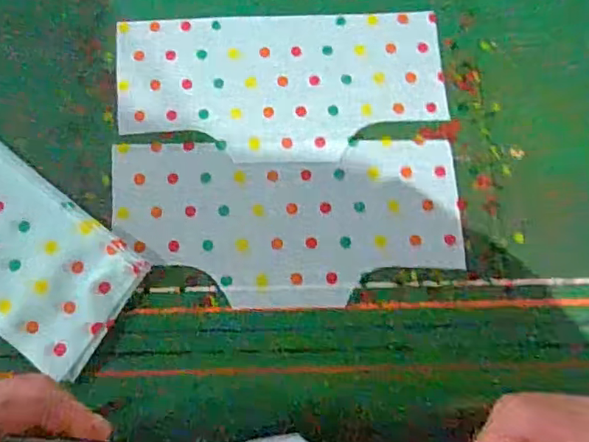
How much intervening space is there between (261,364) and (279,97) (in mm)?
223

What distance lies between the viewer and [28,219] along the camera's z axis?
42.6cm

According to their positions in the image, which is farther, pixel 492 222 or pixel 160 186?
pixel 492 222

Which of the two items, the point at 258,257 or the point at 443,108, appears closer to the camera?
the point at 258,257

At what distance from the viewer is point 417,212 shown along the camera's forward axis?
0.498 m

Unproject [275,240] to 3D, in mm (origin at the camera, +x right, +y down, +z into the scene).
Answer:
(-18, 15, 472)

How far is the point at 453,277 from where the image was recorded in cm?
49.9

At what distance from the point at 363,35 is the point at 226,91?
0.454 feet

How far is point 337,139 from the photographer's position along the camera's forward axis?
495mm

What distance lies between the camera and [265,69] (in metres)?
0.491

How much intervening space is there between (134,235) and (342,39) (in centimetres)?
25.8

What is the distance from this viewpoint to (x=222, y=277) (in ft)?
1.519

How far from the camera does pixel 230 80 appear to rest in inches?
19.16

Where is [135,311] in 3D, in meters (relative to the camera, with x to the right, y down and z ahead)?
(-0.128, 0.071, 0.443)

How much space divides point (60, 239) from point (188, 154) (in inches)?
5.03

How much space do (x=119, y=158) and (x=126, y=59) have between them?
0.092 m

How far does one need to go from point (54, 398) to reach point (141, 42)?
0.999 ft

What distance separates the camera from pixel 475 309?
1.637 ft

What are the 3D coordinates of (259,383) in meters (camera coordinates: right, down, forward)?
(-0.030, 0.124, 0.458)

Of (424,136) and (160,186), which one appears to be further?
(424,136)

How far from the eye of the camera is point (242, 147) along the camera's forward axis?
1.569ft
